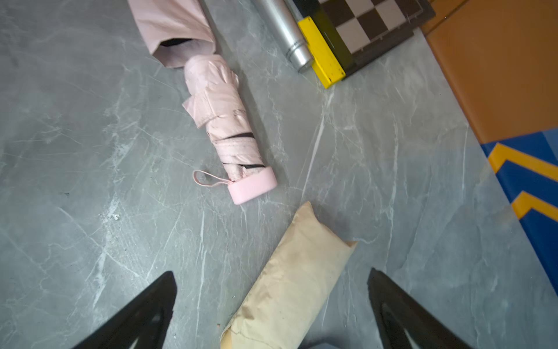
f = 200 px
The pink umbrella at x=226, y=126 sits 0.209 metres from the camera.
Looking through the camera, the spot at x=485, y=188 is about 0.310 metres away.
Looking through the camera, the cream sleeve at x=296, y=281 is about 0.203 metres away.
The spot at x=179, y=257 lies at roughly 0.220 metres from the camera.
Between the spot at x=307, y=320 and the spot at x=273, y=158, the one more in the foreground is the spot at x=307, y=320.
Going straight from the pink umbrella at x=226, y=126 to the cream sleeve at x=296, y=281 covers 0.167 metres.
Measured from the camera, the closer of the spot at x=100, y=204 and the spot at x=443, y=258 is the spot at x=100, y=204.
